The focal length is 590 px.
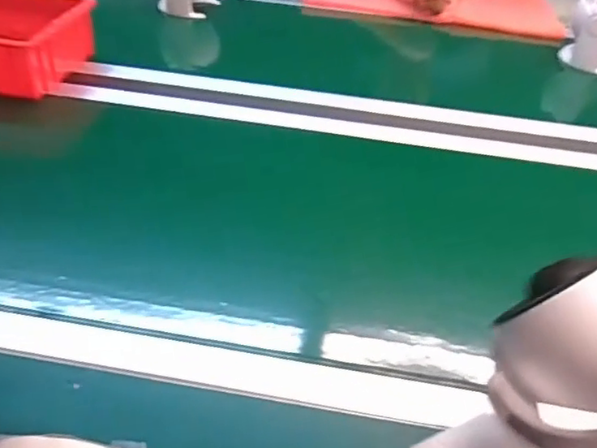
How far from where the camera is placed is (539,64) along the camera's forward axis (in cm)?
112.9

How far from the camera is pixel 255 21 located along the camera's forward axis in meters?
1.242

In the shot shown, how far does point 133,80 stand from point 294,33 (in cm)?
43.8

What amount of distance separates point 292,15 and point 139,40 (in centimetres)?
31.9

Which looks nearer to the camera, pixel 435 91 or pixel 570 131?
pixel 570 131

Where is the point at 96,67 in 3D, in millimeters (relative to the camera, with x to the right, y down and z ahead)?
(-318, -245, 936)

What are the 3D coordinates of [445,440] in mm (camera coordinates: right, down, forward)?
(100, 147, 401)

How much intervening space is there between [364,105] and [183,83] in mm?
292

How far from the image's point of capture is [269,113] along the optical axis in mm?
913

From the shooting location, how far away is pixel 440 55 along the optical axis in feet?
3.957

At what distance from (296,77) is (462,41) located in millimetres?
349

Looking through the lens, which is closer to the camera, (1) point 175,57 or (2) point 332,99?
(2) point 332,99

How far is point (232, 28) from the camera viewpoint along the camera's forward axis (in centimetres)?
124.2

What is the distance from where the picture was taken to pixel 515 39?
1121mm

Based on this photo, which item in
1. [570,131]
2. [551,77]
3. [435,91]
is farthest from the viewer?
[435,91]

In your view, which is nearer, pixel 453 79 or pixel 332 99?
pixel 332 99

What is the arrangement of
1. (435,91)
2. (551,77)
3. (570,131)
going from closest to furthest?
1. (570,131)
2. (551,77)
3. (435,91)

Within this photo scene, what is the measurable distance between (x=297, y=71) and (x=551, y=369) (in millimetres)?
1025

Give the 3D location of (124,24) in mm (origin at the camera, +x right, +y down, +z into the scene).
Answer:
(-352, -402, 1206)

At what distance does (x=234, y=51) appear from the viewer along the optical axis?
126.1 cm

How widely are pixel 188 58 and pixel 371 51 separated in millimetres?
382

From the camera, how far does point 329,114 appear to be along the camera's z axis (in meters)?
0.901

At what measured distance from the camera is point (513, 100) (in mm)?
1179
